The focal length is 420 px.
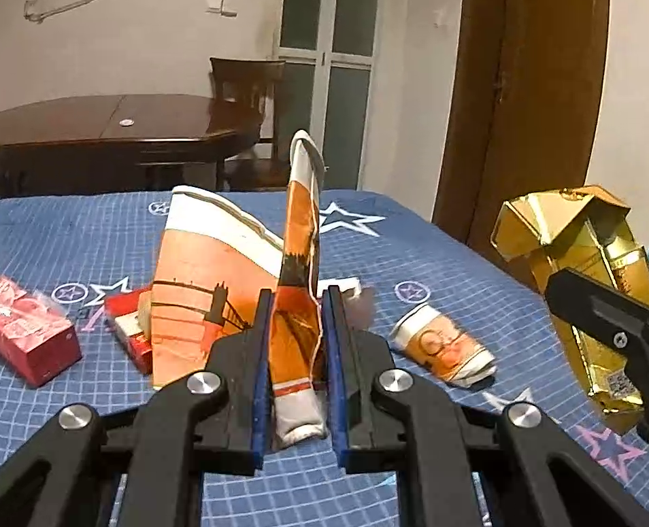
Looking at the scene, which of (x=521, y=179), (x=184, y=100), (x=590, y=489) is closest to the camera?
(x=590, y=489)

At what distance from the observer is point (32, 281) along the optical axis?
0.397 metres

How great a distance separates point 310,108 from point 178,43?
3.131ft

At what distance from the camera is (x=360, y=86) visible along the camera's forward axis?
2.610 meters

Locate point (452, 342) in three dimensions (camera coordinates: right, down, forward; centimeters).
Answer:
(11.3, 7.2, 35.8)

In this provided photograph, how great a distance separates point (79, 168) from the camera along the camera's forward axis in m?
1.016

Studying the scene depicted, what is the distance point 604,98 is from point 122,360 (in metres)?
1.819

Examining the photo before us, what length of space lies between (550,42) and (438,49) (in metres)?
0.714

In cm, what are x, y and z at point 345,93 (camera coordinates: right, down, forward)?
(14.7, -111.9, 260.2)

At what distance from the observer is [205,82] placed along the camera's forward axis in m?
2.144

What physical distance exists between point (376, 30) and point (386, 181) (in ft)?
3.506

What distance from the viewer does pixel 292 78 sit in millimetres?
2425

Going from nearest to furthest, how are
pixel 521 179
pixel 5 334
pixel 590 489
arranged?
pixel 590 489, pixel 5 334, pixel 521 179

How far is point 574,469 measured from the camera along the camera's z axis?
5.7 centimetres

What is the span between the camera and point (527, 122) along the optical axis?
2.010 m

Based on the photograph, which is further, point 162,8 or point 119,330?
point 162,8

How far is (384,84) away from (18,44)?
232.9cm

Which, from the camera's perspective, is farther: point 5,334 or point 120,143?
point 120,143

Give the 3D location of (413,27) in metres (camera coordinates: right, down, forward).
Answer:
(0.609, -1.515, 2.367)

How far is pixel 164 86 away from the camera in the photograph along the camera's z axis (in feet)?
6.739

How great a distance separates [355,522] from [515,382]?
203 mm

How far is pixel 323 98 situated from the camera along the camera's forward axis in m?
2.565

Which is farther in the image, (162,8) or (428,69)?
(428,69)
